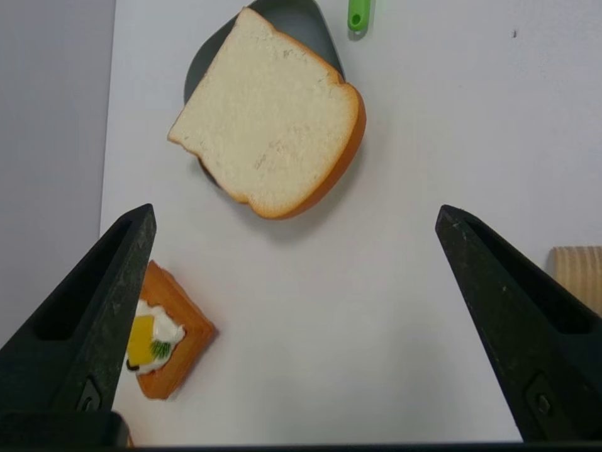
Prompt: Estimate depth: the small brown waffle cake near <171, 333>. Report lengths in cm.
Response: 30.6

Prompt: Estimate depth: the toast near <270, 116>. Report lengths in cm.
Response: 26.2

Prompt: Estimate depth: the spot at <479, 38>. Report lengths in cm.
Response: 24.5

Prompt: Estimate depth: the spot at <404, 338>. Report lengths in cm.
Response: 25.9

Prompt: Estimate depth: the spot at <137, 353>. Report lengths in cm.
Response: 30.6

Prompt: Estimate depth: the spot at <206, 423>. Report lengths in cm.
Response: 33.7

